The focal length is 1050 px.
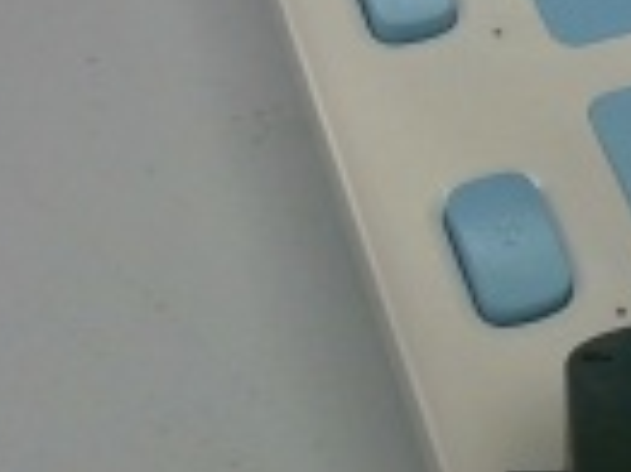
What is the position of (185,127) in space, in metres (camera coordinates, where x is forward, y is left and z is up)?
(0.172, 0.019, 0.016)

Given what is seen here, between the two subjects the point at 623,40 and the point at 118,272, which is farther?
the point at 118,272

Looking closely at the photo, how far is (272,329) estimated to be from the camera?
0.502ft

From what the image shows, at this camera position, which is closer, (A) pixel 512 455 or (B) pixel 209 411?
(A) pixel 512 455

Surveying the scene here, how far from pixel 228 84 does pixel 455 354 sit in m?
0.075

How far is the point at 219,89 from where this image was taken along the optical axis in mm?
176

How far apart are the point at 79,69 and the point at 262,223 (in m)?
0.041

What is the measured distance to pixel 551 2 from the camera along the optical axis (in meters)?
0.138

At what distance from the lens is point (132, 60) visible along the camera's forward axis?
0.592 feet

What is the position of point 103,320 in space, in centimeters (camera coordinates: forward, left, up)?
(15.7, 2.9, -1.2)

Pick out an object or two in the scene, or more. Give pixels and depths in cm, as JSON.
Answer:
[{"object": "strip", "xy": [411, 185], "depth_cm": 12.8}]

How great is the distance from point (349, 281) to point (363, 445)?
1.00 inches

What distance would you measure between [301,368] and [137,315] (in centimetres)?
2.5

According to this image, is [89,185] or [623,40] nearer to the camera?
[623,40]

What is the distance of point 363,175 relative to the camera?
13.0cm

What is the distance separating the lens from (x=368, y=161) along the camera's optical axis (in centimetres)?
13.0

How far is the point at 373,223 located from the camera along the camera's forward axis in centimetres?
12.6

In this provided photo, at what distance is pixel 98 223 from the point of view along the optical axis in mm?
166
